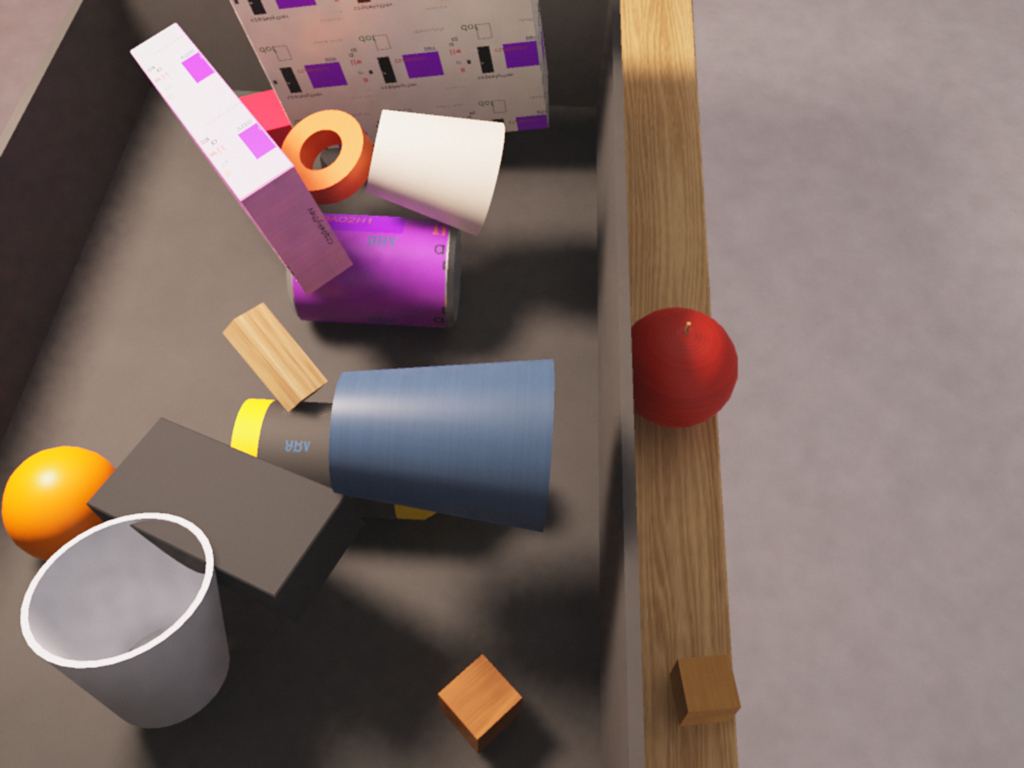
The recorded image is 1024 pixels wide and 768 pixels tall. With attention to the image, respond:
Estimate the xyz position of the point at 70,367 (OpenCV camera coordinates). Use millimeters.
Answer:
(-302, -11, 631)

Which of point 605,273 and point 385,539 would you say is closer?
point 385,539

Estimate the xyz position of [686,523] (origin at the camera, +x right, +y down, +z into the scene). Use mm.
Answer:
(109, 87, 577)

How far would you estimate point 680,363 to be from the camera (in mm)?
562

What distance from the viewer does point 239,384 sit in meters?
0.626

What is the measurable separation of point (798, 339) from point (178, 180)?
3.711ft

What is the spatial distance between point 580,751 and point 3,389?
0.426 m

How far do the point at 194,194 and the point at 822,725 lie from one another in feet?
3.326

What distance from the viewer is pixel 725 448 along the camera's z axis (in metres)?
1.448

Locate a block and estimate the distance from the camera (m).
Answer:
(274, 356), 0.528 m

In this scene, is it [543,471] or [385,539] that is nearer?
[543,471]

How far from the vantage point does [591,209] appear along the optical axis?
726mm

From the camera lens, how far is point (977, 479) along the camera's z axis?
4.676 feet

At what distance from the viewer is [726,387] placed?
0.574 meters

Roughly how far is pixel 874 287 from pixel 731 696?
51.71 inches

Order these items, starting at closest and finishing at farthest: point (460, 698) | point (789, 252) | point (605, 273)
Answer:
point (460, 698) < point (605, 273) < point (789, 252)

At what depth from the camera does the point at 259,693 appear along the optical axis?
1.673 feet

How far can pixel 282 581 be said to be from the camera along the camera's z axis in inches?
17.16
